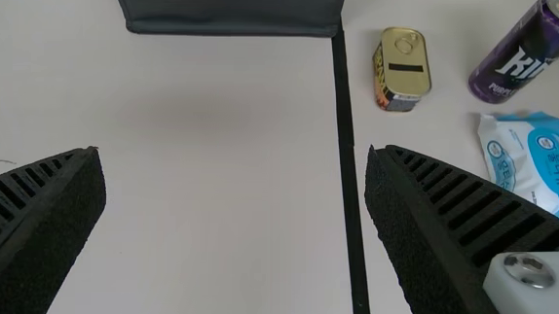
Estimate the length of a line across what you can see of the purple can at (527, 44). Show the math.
Physical size ≈ 5.6 cm
Opposite edges: (511, 28), (549, 65)
Apparent size = √((549 - 511)² + (65 - 28)²) = 53 px
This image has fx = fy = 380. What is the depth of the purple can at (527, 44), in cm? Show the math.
Distance = focal length · physical size / apparent size = 380 · 5.6 / 53 = 40.2 cm
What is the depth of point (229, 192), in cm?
44.3
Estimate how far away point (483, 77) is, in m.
0.479
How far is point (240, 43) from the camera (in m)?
0.532
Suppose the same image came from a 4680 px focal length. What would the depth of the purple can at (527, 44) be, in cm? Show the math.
Distance = focal length · physical size / apparent size = 4680 · 5.6 / 53 = 494.5 cm
